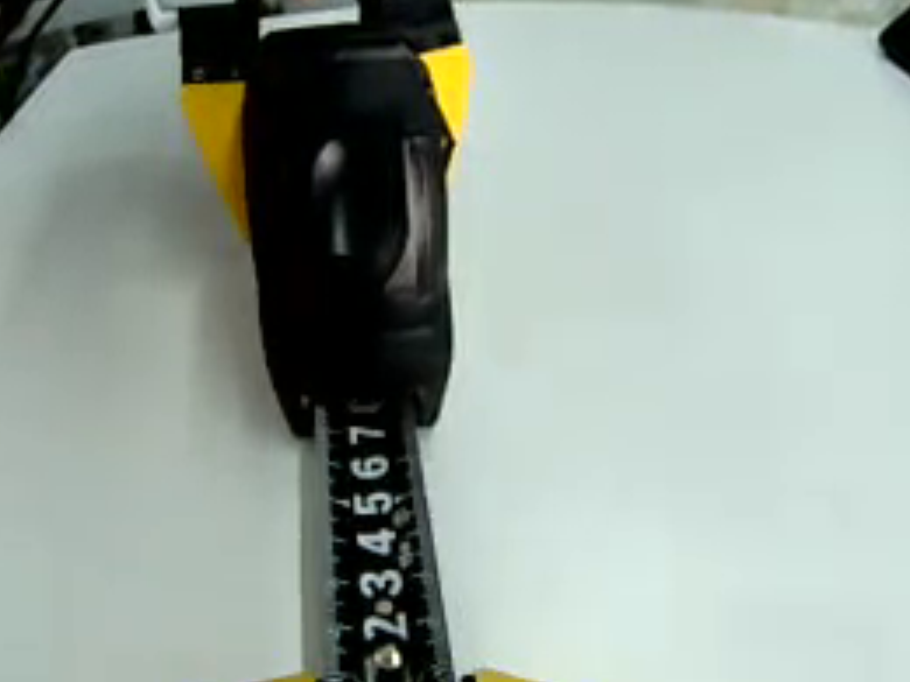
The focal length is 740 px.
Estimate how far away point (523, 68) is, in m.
0.396
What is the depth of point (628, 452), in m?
0.178
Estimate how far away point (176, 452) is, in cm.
18.2
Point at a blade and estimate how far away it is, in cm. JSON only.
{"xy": [390, 680], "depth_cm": 11.2}
